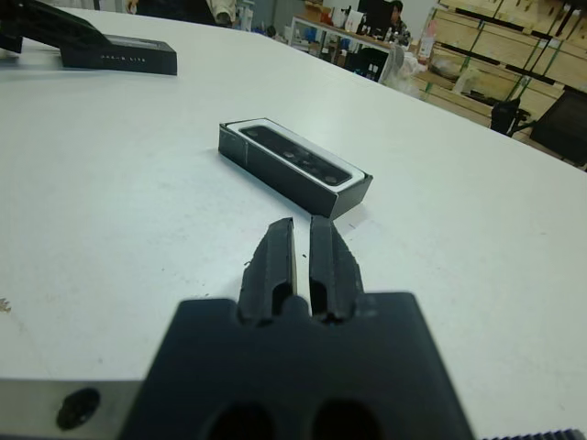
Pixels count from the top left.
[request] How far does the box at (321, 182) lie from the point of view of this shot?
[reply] 16 cm
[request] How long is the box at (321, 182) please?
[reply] 11 cm
